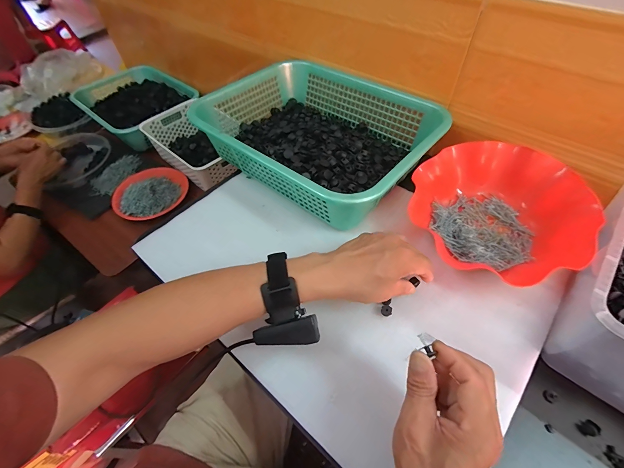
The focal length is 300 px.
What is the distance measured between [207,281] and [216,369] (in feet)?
0.91

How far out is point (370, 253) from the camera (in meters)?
0.33

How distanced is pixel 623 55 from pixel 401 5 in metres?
0.29

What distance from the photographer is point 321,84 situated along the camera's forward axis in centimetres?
64.4

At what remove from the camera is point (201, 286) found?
30.0 cm

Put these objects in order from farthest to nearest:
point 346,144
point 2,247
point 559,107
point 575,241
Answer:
1. point 2,247
2. point 346,144
3. point 559,107
4. point 575,241

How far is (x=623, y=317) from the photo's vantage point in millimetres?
362

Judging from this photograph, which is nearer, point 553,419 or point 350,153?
point 553,419

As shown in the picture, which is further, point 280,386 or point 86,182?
point 86,182

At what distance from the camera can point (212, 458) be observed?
0.41 meters

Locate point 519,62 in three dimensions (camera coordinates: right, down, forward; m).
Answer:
(0.282, -0.233, 0.409)

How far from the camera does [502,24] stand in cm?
39.4

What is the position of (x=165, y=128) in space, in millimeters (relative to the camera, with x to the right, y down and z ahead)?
(-452, -326, 933)

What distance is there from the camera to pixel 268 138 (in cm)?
58.7

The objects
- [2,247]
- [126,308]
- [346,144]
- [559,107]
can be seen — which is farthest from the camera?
[2,247]

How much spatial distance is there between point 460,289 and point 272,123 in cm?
47.7

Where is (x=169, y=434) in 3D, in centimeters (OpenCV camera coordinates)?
(-20.9, 29.4, 44.2)

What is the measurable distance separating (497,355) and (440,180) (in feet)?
0.87

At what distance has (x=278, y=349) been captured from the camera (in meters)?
0.37

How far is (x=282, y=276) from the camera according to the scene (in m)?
0.31

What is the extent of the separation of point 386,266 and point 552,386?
0.24 m

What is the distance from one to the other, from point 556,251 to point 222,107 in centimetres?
59.3

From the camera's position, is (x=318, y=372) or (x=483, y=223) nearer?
(x=318, y=372)
